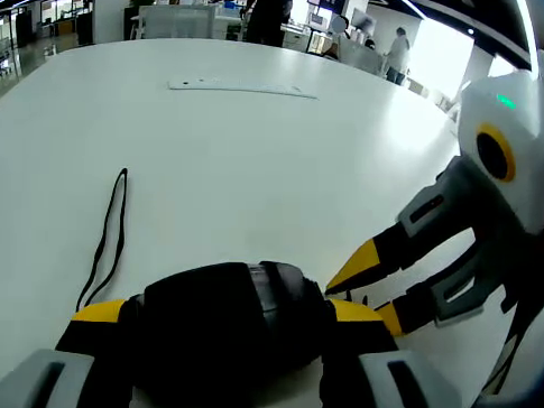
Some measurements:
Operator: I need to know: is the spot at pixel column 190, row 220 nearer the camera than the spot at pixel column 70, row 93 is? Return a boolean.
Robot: True
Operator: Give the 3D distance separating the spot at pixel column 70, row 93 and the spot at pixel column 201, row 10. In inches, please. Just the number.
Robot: 52.6
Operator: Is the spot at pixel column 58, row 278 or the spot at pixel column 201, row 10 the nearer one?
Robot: spot at pixel column 58, row 278
